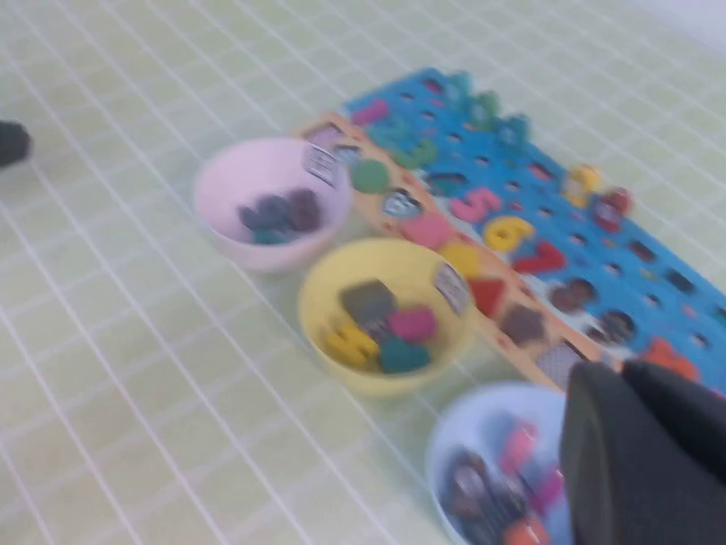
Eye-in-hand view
the blue bowl at pixel (454, 455) → point (648, 260) length - 236 mm
farther from viewpoint point (474, 259) vs the blue bowl at pixel (454, 455) - point (474, 259)
true distance point (474, 259) to point (613, 417) - 448 mm
farther-by point (151, 122) vs point (648, 260) - 91 mm
more distant of point (306, 93) / point (372, 303) - point (306, 93)
farther from camera (point (423, 81) vs point (613, 417)) - point (423, 81)
distance point (306, 93) to point (151, 122) - 148 mm
true distance point (423, 81) to point (372, 303) - 281 mm
